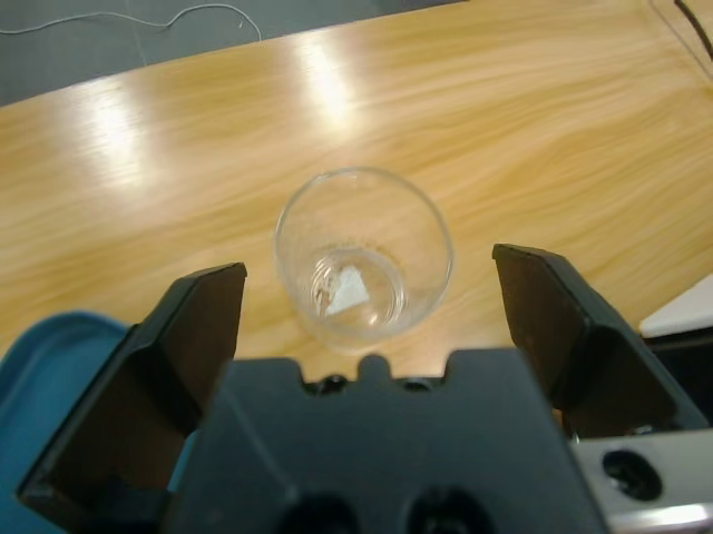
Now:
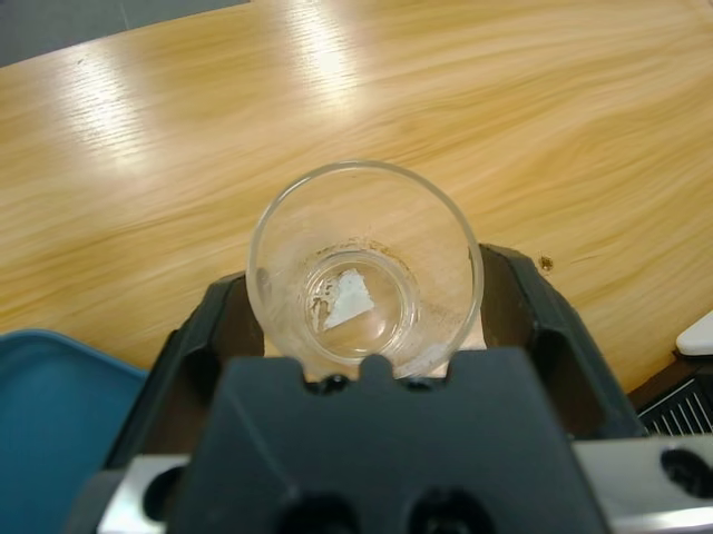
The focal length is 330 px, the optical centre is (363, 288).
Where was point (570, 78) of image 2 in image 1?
[541, 101]
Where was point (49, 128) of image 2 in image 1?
[92, 144]
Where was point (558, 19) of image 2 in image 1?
[531, 50]
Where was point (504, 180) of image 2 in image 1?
[482, 188]
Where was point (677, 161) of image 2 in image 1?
[640, 171]
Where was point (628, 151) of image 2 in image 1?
[594, 163]
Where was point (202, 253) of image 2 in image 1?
[222, 248]
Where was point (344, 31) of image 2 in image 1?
[346, 64]
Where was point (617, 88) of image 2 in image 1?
[584, 108]
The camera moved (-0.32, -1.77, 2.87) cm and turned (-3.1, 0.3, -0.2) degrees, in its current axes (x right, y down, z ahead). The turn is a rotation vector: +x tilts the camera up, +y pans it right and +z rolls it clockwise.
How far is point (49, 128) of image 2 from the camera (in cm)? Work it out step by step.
In image 1: (92, 144)
Lens distortion: too large to triangulate
Depth by eye ≈ 18.1 cm
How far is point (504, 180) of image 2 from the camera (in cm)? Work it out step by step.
In image 1: (482, 188)
Lens distortion: small
Without the rotation = (482, 188) rotated by (3.1, -0.3, 0.2) degrees = (483, 169)
Shift in x = 483 − 504 = -21 px
Pixels from centre = 483 − 363 = 120 px
Depth = (focal length × move right − pixels from centre × move ahead) ÷ shift = (330 × (-0.32) − 120 × 2.87) ÷ (-21) = (-105.6 − 344.4) ÷ (-21) = -450 ÷ (-21) = 21.4 cm
